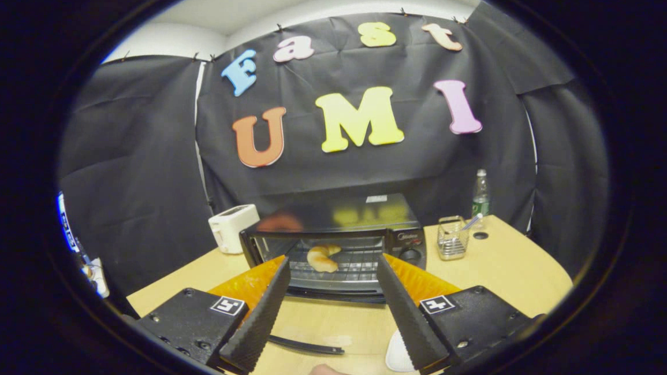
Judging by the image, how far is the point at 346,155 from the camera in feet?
2.551

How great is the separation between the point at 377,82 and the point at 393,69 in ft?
0.429

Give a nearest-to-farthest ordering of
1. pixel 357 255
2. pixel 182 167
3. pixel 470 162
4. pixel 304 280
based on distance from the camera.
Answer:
1. pixel 304 280
2. pixel 357 255
3. pixel 470 162
4. pixel 182 167

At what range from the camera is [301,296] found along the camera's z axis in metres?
0.341

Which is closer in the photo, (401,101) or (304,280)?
(304,280)

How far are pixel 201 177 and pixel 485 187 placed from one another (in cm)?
136.0

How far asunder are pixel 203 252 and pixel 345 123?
1073 mm

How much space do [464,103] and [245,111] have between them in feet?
3.612

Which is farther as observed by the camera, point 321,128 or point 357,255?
point 321,128

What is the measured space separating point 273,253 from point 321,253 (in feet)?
0.365

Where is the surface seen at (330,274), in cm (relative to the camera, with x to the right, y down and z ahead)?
(-0.7, 22.6, 38.2)

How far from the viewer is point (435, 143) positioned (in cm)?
67.9

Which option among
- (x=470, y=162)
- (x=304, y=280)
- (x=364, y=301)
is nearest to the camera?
(x=364, y=301)

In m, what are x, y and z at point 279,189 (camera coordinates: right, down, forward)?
(-0.250, 0.009, 0.841)

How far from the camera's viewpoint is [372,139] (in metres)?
0.754

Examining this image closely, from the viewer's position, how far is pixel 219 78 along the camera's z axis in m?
0.861

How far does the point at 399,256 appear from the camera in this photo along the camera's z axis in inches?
10.82

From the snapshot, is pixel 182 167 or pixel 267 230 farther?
pixel 182 167

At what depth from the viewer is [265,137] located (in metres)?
0.835

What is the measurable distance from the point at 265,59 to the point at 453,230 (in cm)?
131.9

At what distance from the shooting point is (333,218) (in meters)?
0.370

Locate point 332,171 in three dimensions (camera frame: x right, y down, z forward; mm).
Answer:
(-5, -76, 794)

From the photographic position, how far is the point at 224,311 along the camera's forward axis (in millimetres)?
58
